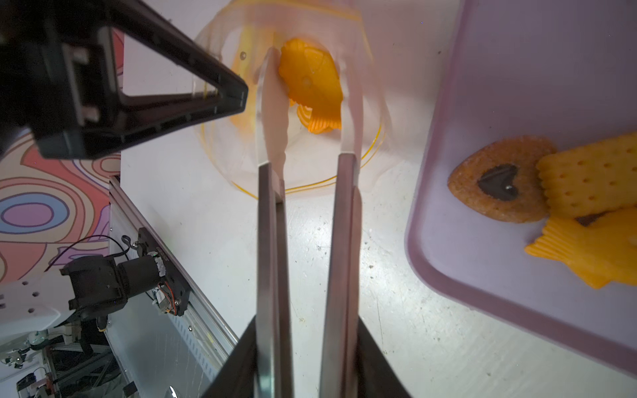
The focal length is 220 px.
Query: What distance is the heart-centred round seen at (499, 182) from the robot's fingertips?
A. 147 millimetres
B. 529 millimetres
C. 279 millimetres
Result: A
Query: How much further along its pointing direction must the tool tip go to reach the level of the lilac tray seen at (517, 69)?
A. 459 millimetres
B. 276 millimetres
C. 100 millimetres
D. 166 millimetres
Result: C
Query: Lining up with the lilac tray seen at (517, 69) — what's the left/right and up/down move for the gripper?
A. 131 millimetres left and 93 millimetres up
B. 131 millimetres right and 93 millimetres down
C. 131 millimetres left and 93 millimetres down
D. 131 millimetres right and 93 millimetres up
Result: D
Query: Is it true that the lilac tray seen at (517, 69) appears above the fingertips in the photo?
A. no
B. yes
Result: B
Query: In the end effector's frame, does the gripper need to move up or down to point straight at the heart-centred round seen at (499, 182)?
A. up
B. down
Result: A
